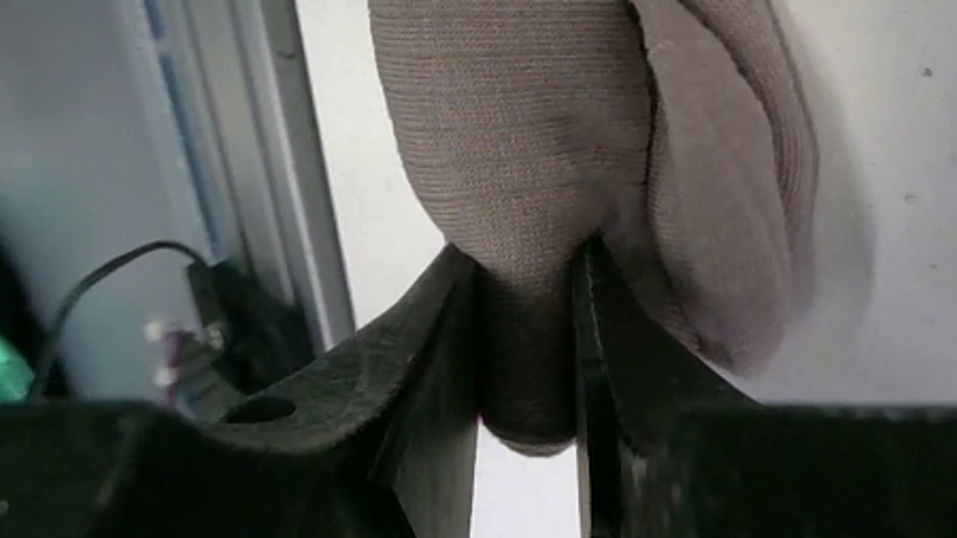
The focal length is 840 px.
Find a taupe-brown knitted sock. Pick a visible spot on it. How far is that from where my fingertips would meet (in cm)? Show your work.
Where the fingertips would meet: at (529, 252), depth ≈ 14.9 cm
Taupe-brown knitted sock: at (588, 69), depth ≈ 12.0 cm
Forward = object depth − fingertip depth = 12.0 − 14.9 = -2.9 cm
Right of the fingertips ≈ 0.9 cm
Down from the fingertips ≈ -3.0 cm
Total distance = √(forward² + right² + down²) = √((-2.9)² + 0.9² + (-3.0)²) = 4.3 cm
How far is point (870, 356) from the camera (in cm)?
13.9
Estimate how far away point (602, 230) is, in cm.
13.0
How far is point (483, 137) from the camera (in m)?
0.12
